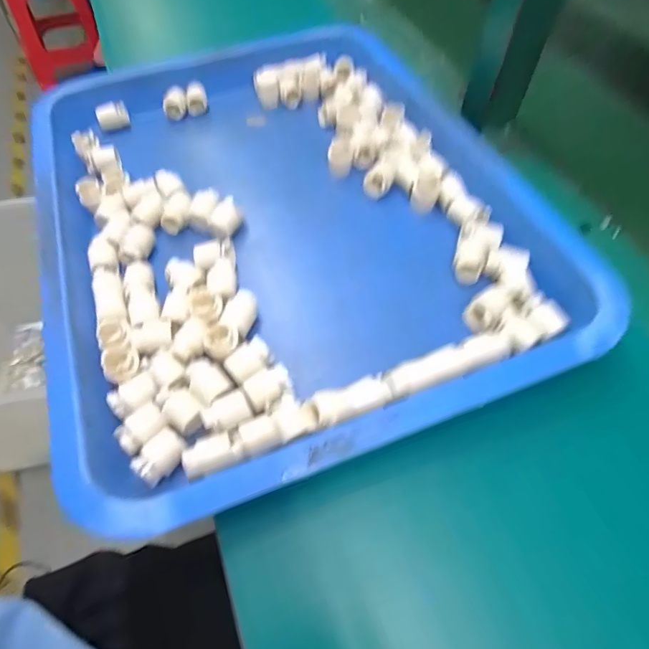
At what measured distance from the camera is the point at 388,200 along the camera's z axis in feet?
1.202

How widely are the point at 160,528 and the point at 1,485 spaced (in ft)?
3.249

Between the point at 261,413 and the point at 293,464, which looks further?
the point at 261,413

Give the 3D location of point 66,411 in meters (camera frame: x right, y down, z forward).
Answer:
(-0.140, 0.047, 0.236)

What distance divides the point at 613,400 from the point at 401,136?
266 mm

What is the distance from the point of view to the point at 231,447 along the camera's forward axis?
0.244 m

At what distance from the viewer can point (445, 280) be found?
1.051ft

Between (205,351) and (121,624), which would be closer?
(205,351)

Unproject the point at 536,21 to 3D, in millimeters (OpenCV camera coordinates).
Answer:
(166, -237, 354)

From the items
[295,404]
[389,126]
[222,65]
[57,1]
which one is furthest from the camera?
[57,1]

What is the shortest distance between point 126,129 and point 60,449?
34.7cm

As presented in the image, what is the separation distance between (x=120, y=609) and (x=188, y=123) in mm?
443

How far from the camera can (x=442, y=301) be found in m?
0.314

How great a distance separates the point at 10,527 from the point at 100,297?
3.006 feet

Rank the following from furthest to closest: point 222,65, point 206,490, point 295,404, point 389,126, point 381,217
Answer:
point 222,65
point 389,126
point 381,217
point 295,404
point 206,490

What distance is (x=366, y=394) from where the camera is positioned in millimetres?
256

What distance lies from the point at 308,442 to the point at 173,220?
213mm

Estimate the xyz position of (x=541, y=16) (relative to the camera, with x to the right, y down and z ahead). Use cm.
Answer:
(16.8, -23.9, 35.2)

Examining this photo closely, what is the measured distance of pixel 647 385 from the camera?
308 mm

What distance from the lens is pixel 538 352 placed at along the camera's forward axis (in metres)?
0.255

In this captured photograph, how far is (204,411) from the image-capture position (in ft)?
0.834

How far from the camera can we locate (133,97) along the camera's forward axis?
0.447 metres

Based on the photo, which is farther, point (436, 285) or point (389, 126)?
point (389, 126)
